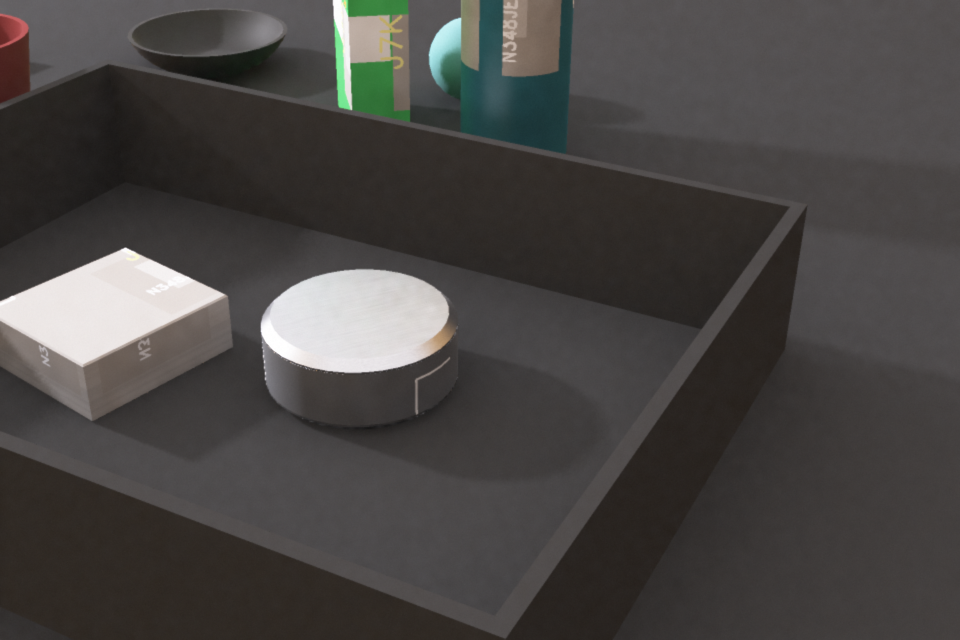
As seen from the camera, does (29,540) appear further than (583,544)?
Yes

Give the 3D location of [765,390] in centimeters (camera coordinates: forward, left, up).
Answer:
(56.2, -12.8, -3.1)

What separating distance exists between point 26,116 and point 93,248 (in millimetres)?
77

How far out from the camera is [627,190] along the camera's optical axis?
1.926 feet

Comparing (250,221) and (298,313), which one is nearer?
(298,313)

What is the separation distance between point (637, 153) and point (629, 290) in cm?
20.7

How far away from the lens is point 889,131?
2.732ft

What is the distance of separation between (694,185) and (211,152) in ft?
0.92

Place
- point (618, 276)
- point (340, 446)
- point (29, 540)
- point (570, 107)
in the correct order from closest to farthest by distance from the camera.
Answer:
point (29, 540)
point (340, 446)
point (618, 276)
point (570, 107)

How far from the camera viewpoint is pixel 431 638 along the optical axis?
0.34 metres

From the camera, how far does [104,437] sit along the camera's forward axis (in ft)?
1.71

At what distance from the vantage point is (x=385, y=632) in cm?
34.6

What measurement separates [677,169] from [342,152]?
227mm

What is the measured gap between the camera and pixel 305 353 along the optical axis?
1.687 feet

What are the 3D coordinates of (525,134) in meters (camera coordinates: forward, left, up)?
(0.747, -0.027, 0.110)

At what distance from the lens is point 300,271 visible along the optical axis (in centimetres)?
64.8

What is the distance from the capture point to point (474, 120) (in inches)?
29.66
